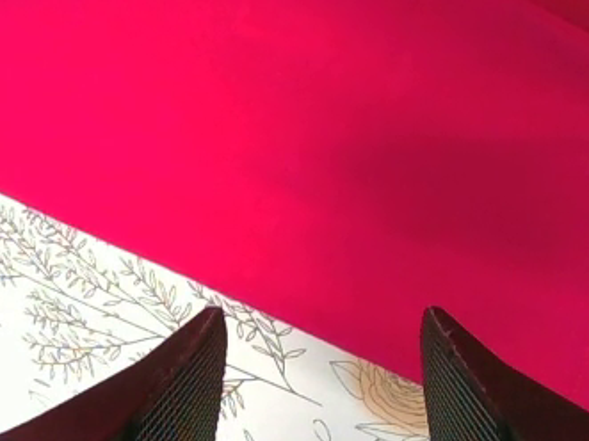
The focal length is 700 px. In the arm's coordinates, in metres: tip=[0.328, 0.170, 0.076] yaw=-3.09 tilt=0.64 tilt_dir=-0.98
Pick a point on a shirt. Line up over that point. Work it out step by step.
Shirt: pixel (346, 64)
Going straight down, the gripper lands at: (401, 231)
Offset right in the image: about -0.017 m
Offset up in the image: about 0.048 m
Image right, in the arm's axes = (cos(yaw), sin(yaw)) = (cos(-3.09), sin(-3.09)) = (-0.999, -0.052)
Image up, in the arm's axes = (-sin(yaw), cos(yaw)) = (0.052, -0.999)
Move = offset right * image right + offset up * image up = -0.017 * (-0.999, -0.052) + 0.048 * (0.052, -0.999) = (0.019, -0.047) m
Target = tip + move = (0.328, 0.170) + (0.019, -0.047) = (0.347, 0.123) m
Distance to move = sqrt(0.019^2 + (-0.047)^2) = 0.051 m
Lined up already (within 0.02 m)? 0.051 >= 0.02, so no
